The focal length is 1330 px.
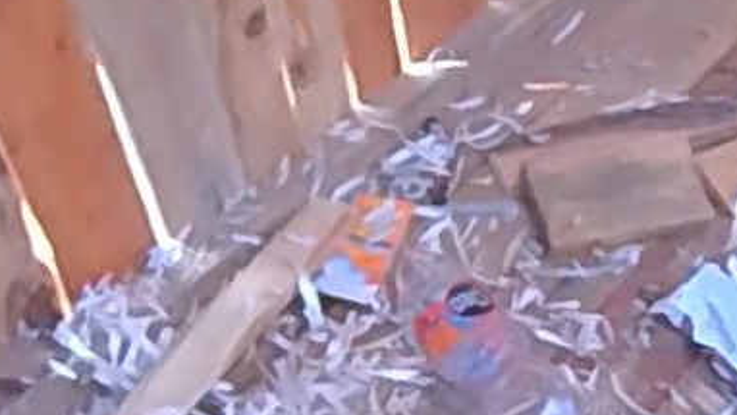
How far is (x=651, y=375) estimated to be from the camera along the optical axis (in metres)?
1.029

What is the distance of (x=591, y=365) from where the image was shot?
103.4 cm

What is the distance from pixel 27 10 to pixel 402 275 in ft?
1.200

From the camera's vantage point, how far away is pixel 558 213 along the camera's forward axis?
113.5 cm

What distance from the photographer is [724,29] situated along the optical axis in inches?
52.73

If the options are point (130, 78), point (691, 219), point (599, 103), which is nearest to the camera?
point (130, 78)

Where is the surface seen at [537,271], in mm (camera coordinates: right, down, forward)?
(142, 54, 1117)

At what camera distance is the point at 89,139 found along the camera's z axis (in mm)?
1012

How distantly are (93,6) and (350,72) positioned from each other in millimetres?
309

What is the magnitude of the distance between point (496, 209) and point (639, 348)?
19.2 centimetres

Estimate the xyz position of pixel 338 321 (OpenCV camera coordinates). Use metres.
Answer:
(-0.023, 0.091, 1.076)

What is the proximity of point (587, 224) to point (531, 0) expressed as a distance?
0.312 meters

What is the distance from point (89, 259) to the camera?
1.061m

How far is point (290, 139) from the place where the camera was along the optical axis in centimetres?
118.5

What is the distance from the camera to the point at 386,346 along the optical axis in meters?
1.066

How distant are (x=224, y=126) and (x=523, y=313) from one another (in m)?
0.290

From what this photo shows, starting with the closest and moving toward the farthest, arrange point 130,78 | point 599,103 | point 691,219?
point 130,78, point 691,219, point 599,103

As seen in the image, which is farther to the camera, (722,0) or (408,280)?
(722,0)

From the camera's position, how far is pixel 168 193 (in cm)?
109.5

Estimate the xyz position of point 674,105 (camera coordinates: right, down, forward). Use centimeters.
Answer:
(29.0, -9.7, 124.6)

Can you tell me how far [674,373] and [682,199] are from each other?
0.573ft

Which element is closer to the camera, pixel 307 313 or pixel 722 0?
pixel 307 313
